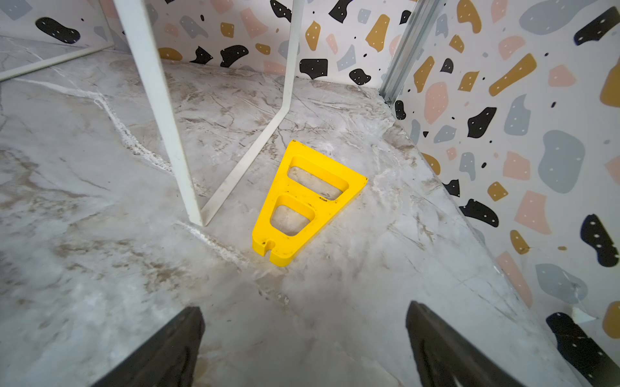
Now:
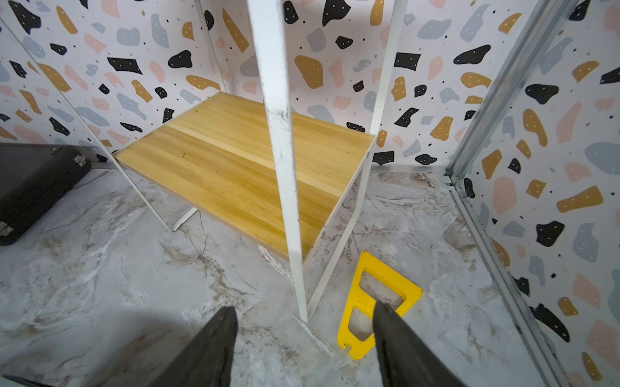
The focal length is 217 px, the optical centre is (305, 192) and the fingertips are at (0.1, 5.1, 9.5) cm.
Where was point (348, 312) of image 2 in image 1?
[270, 204]
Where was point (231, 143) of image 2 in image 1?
out of view
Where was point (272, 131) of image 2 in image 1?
out of view
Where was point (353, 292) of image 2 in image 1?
[277, 182]
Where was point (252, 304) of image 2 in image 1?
[94, 210]
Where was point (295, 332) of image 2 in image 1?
[179, 241]
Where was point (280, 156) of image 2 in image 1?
out of view
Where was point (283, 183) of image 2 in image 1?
out of view
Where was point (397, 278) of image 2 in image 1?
[337, 167]
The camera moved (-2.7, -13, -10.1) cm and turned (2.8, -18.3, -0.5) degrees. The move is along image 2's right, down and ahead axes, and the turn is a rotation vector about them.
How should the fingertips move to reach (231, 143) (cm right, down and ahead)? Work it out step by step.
Match in image 1: out of view, so can't triangulate
Depth by eye ≈ 29.1 cm
Right of the camera ≈ -10.0 cm
Down from the camera ≈ -6.2 cm
From the fingertips = (right, down, depth) - fingertips = (-10.0, -6.2, 29.1) - (0.1, 5.1, 9.5) = (-10.1, -11.3, 19.6) cm
Between the fingers? no
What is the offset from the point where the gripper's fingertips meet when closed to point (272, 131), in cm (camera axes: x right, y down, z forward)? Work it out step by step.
Match in image 1: out of view, so can't triangulate
Depth by eye ≈ 9.5 cm
Right of the camera ≈ -1.4 cm
Down from the camera ≈ -2.5 cm
From the fingertips = (right, down, depth) - fingertips = (-1.4, -2.5, 9.5) - (0.1, 5.1, 9.5) = (-1.5, -7.6, 0.0) cm
Between the fingers? no
